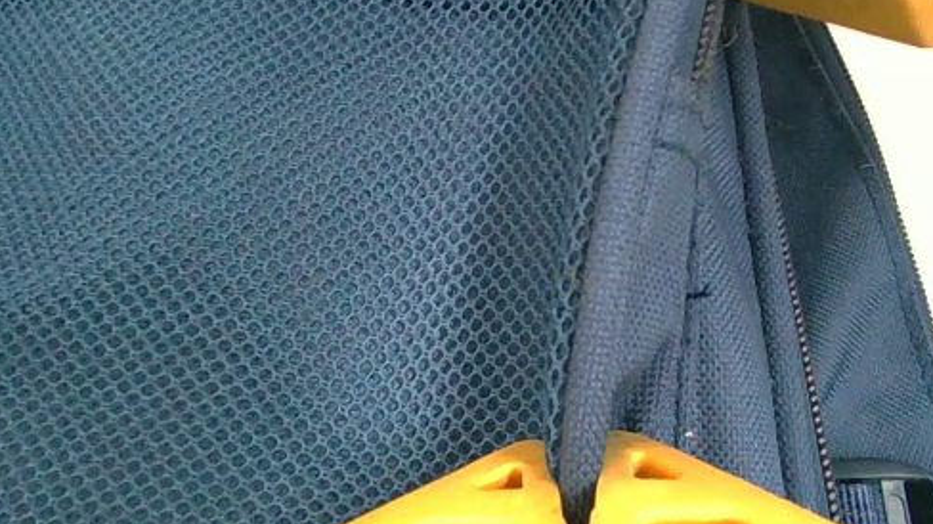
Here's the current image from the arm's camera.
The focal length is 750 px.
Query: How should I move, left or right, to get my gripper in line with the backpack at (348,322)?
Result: Confirmed: left.
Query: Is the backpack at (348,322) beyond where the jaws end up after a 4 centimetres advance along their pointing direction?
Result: nope
